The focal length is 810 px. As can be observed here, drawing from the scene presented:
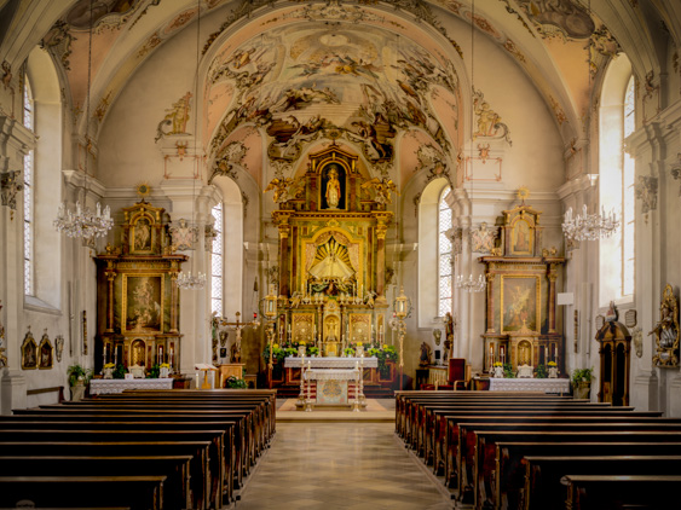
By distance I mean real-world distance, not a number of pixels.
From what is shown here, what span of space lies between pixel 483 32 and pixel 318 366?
10154 mm

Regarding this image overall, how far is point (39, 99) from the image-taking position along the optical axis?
16.8 metres

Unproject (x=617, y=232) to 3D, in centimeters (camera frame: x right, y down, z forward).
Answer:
(577, -47, 1698)

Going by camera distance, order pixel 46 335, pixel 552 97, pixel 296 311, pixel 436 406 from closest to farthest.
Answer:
1. pixel 436 406
2. pixel 46 335
3. pixel 552 97
4. pixel 296 311

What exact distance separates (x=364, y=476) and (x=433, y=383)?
45.4 ft

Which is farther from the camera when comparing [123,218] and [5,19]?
[123,218]

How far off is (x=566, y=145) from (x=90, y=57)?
10.8 meters

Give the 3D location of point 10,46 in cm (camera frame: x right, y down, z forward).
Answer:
(-534, -338, 1317)

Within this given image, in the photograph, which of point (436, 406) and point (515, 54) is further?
point (515, 54)

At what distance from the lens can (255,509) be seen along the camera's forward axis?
796 centimetres

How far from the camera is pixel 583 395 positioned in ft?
57.0

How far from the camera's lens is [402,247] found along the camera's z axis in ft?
91.4

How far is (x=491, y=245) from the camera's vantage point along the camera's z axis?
19.3 meters

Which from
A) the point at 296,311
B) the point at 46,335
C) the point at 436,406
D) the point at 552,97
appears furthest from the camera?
the point at 296,311

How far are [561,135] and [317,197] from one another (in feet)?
32.6

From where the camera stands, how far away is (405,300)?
25.5 metres

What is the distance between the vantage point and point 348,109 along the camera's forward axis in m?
26.2

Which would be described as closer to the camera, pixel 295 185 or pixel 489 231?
pixel 489 231

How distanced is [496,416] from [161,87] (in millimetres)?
12721

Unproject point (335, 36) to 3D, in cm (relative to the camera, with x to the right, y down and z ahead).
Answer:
(-12, -551, 2056)

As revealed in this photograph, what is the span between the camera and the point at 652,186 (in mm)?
13543

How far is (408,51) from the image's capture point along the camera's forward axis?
20.3m

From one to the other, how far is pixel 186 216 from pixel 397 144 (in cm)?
1002
